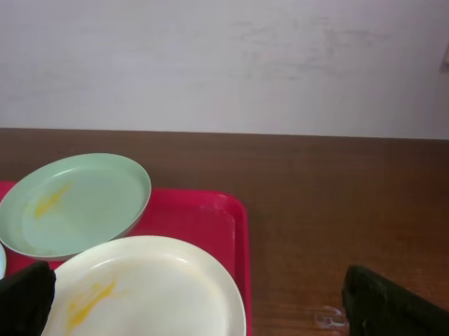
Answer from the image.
Input: By how much should the gripper move forward to bring its tips level with the red tray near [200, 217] in cm? Number only.
Output: 25.6
Input: To line the tool tip up with the white plate near [144, 286], do you move up or down in the image?
Output: down
Input: Teleop check — nudging the hand 19 centimeters forward, would it still be short of the white plate near [144, 286]?
Output: no
